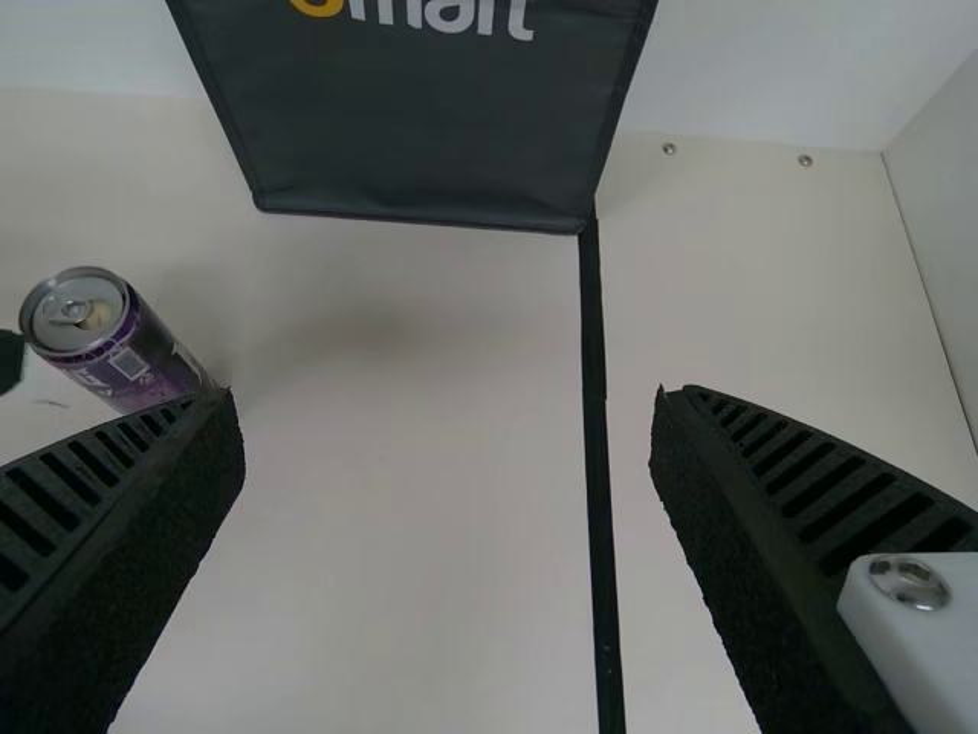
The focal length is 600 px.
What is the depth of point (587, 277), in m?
0.521
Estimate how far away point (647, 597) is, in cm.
41.1
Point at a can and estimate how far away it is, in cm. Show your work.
Pixel: (86, 321)
Edge pixels: (75, 380), (154, 312)
Size in pixels = √((154 − 75)² + (380 − 312)²) = 104 px
True size ≈ 5.3 cm
Distance = focal length × true size / size in pixels = 600 × 5.3 / 104 = 30.6 cm
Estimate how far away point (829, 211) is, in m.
0.573
